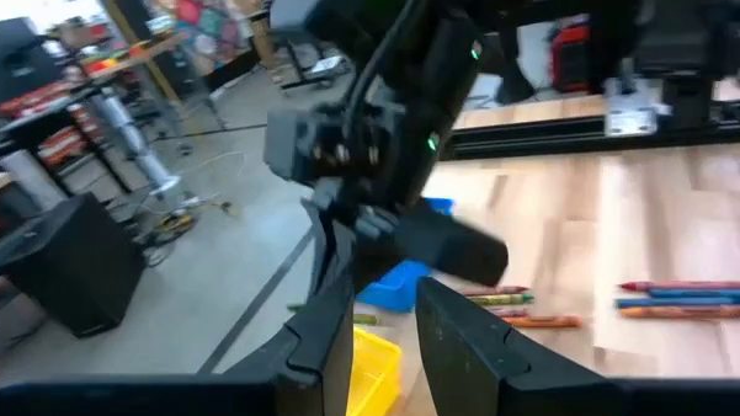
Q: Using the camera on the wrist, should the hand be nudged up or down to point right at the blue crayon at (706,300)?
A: down
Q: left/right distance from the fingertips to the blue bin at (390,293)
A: right: 0.03 metres
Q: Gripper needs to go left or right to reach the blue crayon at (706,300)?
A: right
